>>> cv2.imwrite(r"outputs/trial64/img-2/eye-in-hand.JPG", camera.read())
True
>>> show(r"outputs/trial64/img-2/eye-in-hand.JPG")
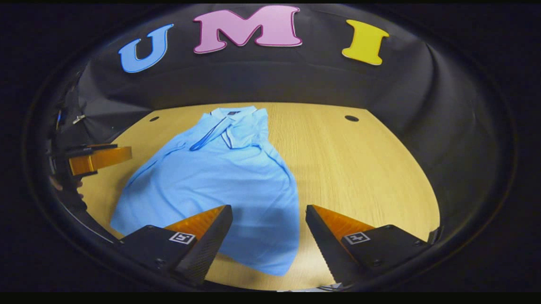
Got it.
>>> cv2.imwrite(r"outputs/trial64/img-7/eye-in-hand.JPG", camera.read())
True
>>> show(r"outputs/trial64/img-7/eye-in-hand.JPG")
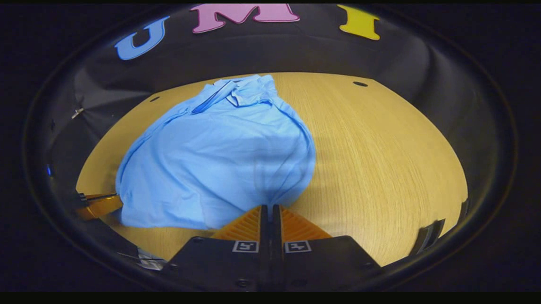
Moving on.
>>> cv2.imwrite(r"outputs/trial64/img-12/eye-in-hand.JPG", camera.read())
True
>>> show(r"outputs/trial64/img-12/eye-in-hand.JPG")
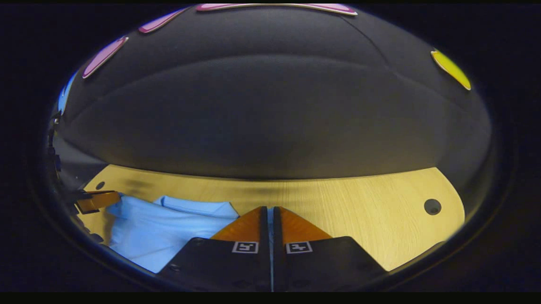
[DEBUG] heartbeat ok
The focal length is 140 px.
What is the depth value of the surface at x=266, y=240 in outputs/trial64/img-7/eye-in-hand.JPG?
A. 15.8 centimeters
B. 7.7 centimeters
B.
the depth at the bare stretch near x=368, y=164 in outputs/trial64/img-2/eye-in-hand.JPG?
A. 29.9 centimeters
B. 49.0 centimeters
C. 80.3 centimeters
A.
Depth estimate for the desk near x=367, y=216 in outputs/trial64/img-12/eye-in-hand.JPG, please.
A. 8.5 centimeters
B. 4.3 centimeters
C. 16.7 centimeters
C.
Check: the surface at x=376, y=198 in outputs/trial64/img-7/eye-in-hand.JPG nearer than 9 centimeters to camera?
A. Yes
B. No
B.
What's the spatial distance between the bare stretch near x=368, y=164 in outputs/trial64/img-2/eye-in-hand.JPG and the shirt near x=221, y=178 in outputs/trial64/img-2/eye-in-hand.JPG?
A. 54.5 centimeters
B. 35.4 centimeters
B.
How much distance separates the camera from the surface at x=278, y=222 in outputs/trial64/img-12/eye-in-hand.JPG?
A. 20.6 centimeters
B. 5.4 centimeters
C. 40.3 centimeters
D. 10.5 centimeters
D.
